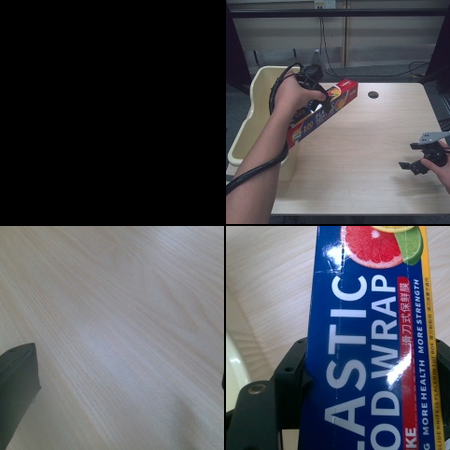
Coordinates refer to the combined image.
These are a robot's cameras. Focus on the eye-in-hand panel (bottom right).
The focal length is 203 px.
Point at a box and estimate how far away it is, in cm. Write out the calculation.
Location: (369, 338)
Endpoints: (307, 338), (435, 338)
Size in pixels = 435 − 307 = 128 px
Physical size ≈ 5.4 cm
Depth = focal length × physical size ÷ size in pixels = 203 × 5.4 ÷ 128 = 8.6 cm
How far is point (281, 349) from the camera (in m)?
0.307
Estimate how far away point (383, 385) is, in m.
0.080
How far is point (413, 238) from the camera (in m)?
0.101
